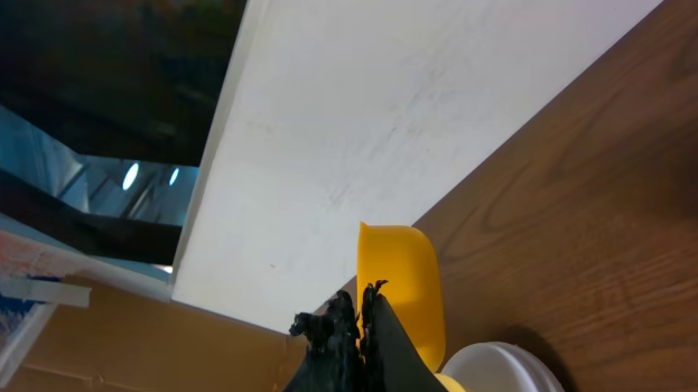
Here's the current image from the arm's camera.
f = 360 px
(1) Looking at this photo, is point <533, 29> or point <80, 280> farther from where the picture was taken?
Solution: Point <80, 280>
(2) Looking at this photo, is point <383, 65> or point <165, 133> farther from where the picture was taken?
Solution: Point <165, 133>
(3) Looking at this photo, is point <136, 91> or point <27, 355> farther from where the picture was taken?
Solution: Point <27, 355>
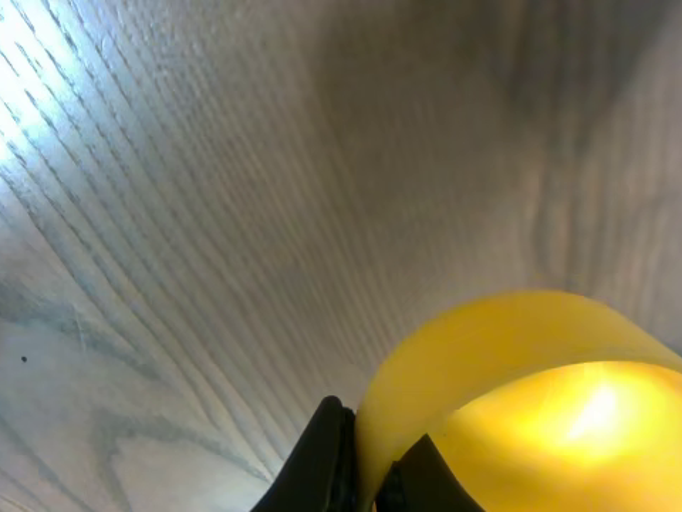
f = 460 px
(4) Looking at this photo, is point <94, 396> or point <56, 303> farther from where the picture was taken?
Solution: Point <94, 396>
(5) Looking at this photo, is point <100, 431> or point <132, 39> farther from where the picture was taken?
Solution: Point <100, 431>
(6) Looking at this photo, is point <435, 381> or point <124, 114> farther from where the picture was taken?
Solution: Point <124, 114>
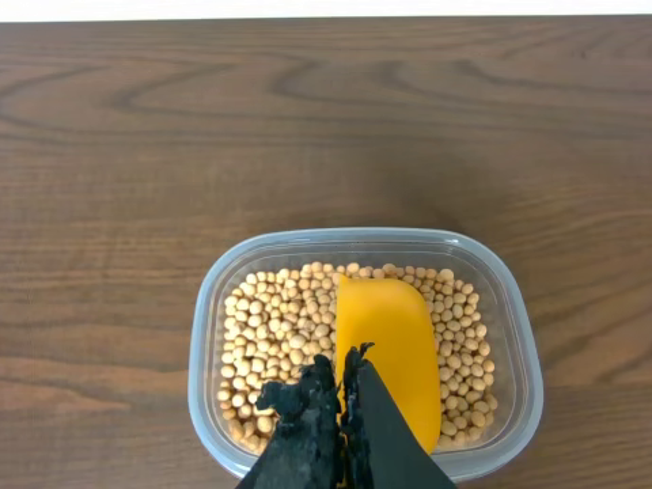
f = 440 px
(7) Looking at this photo, is point <46, 48> or point <326, 338> farther from where the picture was taken?
Solution: Point <46, 48>
(8) Looking at this photo, is point <609, 185> or point <310, 238> farther from where the picture was taken?
Solution: Point <609, 185>
(9) Looking at this photo, is point <648, 68> or point <561, 325> farther from where the picture was taken?
Solution: Point <648, 68>
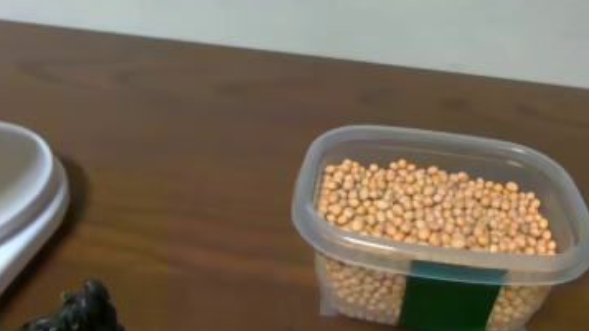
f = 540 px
(10) Looking at this photo, is point <175, 305> or point <212, 104> farther from where the picture was taken?
Solution: Point <212, 104>
(11) Looking at this photo, is point <561, 104> or point <530, 308> farther from where the picture was taken?
Solution: Point <561, 104>
(12) Looking at this photo, is point <393, 200> or point <150, 191> farther from where the picture was taken?
Solution: Point <150, 191>
